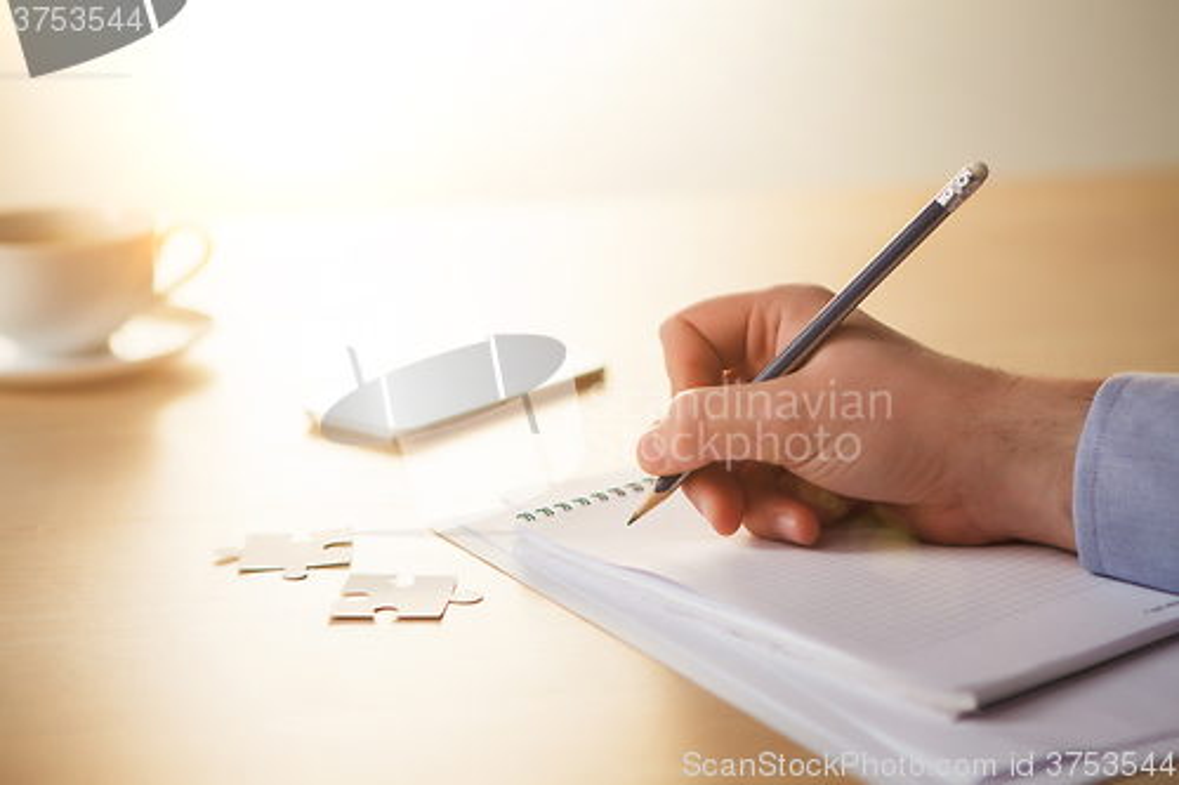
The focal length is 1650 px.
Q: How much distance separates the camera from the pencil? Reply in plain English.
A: The depth of the pencil is 60.5 centimeters.
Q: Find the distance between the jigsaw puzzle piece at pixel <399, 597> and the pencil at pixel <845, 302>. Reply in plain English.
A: From the jigsaw puzzle piece at pixel <399, 597> to the pencil at pixel <845, 302> it is 19.4 centimeters.
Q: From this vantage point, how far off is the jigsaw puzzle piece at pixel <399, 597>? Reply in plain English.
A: The camera is separated from the jigsaw puzzle piece at pixel <399, 597> by 58.4 centimeters.
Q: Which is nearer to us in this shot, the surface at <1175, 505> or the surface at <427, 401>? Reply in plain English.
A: Of the surface at <1175, 505> and the surface at <427, 401>, the lower depth value goes to the surface at <1175, 505>.
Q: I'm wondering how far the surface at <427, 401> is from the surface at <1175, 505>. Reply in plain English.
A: Measured in 3D, the distance from the surface at <1175, 505> to the surface at <427, 401> is 36.9 centimeters.
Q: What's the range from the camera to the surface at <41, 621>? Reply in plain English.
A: The estimated depth of the surface at <41, 621> from the camera is 58.0 centimeters.
